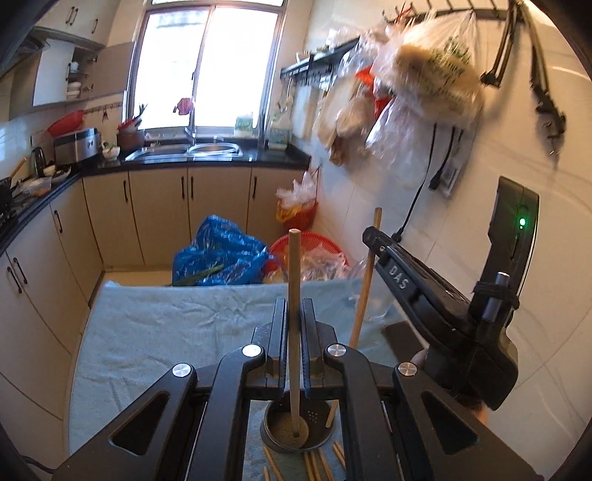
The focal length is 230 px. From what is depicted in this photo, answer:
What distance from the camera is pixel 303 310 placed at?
110 millimetres

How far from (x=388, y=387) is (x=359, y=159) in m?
0.906

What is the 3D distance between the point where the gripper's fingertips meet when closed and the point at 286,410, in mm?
188

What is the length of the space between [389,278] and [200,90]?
74.77 inches

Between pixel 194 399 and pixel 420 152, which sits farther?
pixel 420 152

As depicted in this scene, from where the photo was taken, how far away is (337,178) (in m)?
1.020

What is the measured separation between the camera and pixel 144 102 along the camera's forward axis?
1.229 m

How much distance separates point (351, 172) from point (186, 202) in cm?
92.6

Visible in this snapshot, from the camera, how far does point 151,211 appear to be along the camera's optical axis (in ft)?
3.807

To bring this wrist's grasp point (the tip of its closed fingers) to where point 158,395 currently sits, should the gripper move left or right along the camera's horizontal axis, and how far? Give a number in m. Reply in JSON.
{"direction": "left", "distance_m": 0.043}

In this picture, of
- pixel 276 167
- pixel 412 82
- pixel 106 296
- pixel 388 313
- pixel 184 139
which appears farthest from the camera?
pixel 184 139

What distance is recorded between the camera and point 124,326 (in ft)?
1.091

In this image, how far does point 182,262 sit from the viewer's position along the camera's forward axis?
0.685 metres

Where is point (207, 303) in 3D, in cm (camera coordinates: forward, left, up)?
(43.8, 18.1, -11.9)

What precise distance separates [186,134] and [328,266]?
4.349ft

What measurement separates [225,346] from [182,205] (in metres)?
1.083

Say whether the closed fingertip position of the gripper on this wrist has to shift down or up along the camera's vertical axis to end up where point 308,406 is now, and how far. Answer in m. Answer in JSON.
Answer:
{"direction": "down", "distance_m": 0.157}

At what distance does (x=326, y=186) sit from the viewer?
1135 millimetres

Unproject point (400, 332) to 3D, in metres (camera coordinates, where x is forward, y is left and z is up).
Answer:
(0.448, -0.240, -0.193)

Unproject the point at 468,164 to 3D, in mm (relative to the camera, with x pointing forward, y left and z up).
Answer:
(406, -424, 198)

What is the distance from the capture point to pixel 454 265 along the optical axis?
474 mm

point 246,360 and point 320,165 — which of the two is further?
point 320,165

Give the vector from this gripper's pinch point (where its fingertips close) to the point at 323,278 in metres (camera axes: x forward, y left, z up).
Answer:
(0.711, -0.109, -0.085)

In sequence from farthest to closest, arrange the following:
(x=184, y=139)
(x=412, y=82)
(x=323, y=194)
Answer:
(x=184, y=139) > (x=323, y=194) > (x=412, y=82)

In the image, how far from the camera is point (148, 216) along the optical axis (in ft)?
3.837

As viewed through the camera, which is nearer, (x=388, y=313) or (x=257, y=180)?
(x=388, y=313)

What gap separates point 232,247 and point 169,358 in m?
0.489
